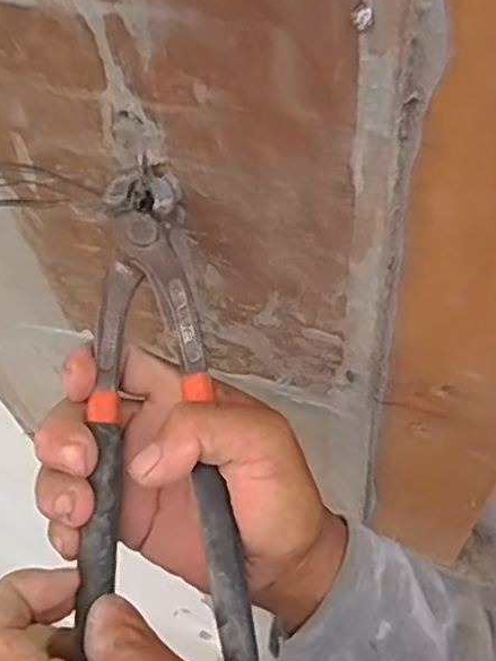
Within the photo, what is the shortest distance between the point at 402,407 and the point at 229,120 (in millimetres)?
203

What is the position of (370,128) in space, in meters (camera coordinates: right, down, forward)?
(0.043, -0.071, 0.245)

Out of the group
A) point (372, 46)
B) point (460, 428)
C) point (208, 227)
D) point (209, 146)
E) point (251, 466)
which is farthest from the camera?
point (460, 428)

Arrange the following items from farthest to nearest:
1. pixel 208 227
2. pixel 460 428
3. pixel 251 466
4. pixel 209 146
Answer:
pixel 460 428, pixel 208 227, pixel 209 146, pixel 251 466

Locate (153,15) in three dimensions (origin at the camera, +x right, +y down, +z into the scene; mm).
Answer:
(-32, -108, 245)

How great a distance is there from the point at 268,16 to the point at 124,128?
89 millimetres

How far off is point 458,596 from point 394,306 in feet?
0.456

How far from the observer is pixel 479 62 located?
0.724 ft

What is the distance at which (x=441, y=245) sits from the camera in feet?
0.936

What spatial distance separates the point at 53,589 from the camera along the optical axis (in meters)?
0.242

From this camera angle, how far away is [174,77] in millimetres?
263

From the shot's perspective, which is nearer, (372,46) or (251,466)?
(372,46)

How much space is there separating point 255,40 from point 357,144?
0.165 feet

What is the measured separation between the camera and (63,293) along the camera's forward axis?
16.63 inches

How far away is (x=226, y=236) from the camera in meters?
0.323

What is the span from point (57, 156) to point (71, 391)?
117 mm

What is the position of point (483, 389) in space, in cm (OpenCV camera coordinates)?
(12.2, 3.0, 34.9)

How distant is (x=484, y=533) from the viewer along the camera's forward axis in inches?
20.31

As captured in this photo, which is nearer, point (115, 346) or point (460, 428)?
point (115, 346)

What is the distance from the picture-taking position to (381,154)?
0.827ft

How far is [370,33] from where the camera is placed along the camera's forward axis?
218mm

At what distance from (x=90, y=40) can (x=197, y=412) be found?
0.474ft

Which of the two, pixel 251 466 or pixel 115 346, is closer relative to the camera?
pixel 251 466
